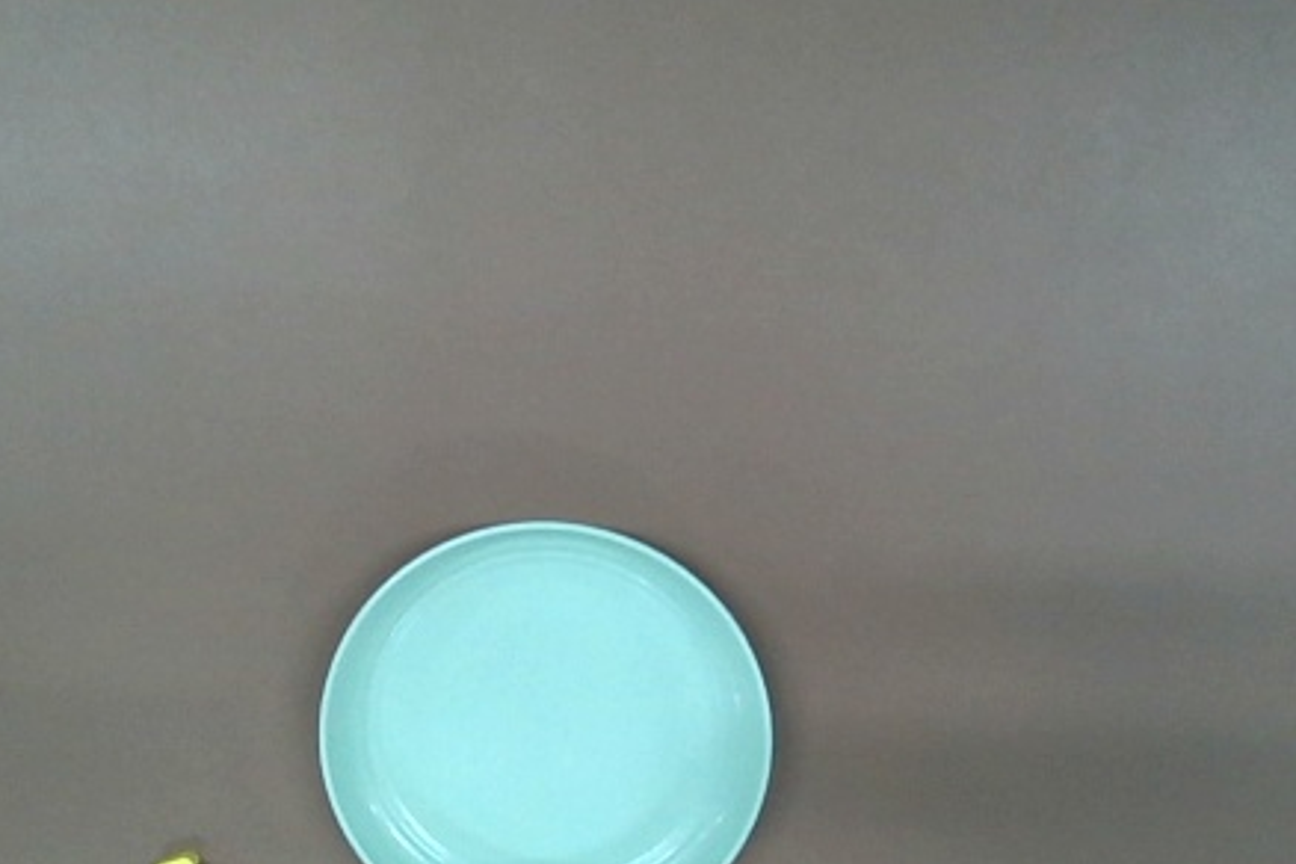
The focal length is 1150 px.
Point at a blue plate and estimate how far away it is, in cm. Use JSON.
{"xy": [542, 702], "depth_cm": 51.9}
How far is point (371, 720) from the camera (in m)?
0.516
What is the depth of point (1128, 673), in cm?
51.3
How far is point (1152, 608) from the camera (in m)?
0.507
